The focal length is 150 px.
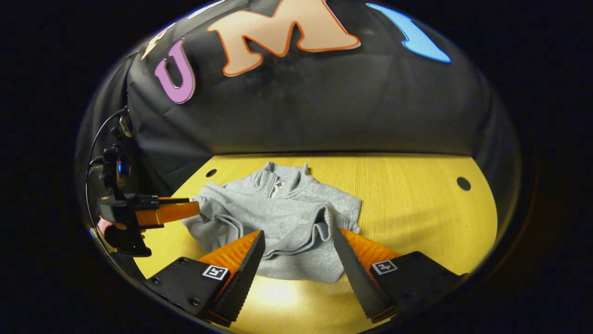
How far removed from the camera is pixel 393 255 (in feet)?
0.251

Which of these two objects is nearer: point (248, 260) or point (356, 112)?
point (248, 260)

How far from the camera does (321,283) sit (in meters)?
0.145

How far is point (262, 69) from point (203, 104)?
260 millimetres

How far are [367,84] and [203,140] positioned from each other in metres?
0.618

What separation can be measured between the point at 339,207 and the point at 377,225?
8.0cm

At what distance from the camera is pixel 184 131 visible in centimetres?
47.4

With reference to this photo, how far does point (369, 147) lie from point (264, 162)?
32.5cm

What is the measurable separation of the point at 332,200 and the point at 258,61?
411 millimetres

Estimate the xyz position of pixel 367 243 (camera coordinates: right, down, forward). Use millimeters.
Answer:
(61, 71, 104)

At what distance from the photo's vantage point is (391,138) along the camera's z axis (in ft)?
1.082

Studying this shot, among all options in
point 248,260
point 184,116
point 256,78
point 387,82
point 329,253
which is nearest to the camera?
point 248,260

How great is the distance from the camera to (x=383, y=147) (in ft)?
1.165

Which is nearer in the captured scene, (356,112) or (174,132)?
(356,112)

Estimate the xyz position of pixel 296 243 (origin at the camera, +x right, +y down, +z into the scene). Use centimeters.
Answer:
(0.0, 11.5, 18.7)

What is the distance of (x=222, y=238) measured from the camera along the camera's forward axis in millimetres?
228

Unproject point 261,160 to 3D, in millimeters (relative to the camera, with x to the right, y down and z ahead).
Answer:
(-119, -42, 492)

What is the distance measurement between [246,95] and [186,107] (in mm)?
275

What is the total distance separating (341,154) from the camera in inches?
16.00

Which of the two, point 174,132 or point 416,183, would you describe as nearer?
point 416,183

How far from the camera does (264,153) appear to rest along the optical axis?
52.0 centimetres

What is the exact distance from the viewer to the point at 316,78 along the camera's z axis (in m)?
0.283

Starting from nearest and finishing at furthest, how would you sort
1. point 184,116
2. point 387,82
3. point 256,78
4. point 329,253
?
point 329,253 < point 387,82 < point 256,78 < point 184,116
